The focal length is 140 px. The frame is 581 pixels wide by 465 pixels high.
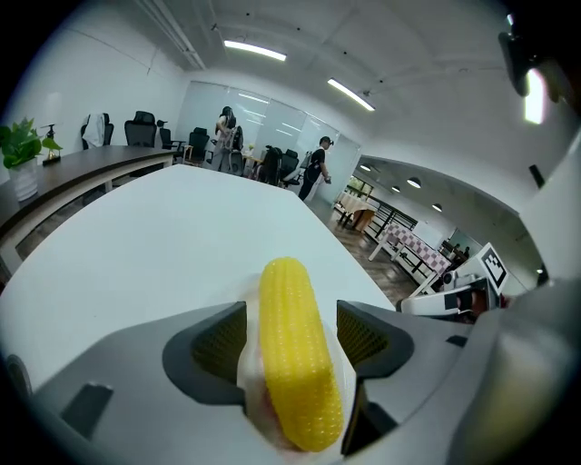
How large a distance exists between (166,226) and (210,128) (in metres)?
4.272

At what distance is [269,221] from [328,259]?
0.164 m

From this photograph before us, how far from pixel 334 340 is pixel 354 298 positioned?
89mm

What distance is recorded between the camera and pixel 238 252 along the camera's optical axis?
0.199m

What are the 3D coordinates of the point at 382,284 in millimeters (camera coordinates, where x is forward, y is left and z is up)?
(1547, -1156, -665)

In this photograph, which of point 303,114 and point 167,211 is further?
point 303,114

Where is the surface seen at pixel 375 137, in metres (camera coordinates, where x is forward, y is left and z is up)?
(3.446, -2.586, 3.065)

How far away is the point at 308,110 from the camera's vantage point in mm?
3007

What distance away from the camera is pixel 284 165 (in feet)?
10.869

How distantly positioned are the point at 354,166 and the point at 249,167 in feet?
11.190

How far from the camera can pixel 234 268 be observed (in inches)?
6.66

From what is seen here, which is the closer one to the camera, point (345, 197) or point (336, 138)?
point (345, 197)

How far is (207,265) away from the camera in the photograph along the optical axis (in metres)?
0.155

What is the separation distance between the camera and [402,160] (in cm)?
270.9

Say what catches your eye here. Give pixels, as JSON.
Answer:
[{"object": "small white plate", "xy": [247, 369]}, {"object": "corn cob", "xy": [295, 355]}]

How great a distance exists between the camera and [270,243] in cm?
24.8

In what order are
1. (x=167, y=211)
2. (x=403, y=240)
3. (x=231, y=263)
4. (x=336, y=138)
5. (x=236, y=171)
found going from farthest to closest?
1. (x=336, y=138)
2. (x=236, y=171)
3. (x=403, y=240)
4. (x=167, y=211)
5. (x=231, y=263)

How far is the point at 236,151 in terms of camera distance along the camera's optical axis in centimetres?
207.4
